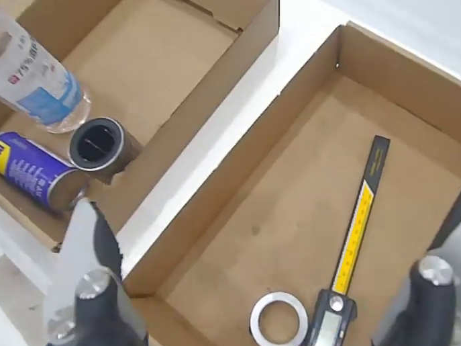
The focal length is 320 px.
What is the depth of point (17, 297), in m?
0.30
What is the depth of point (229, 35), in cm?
37.7
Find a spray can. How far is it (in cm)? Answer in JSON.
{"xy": [23, 162], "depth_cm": 29.3}
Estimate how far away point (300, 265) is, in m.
0.30
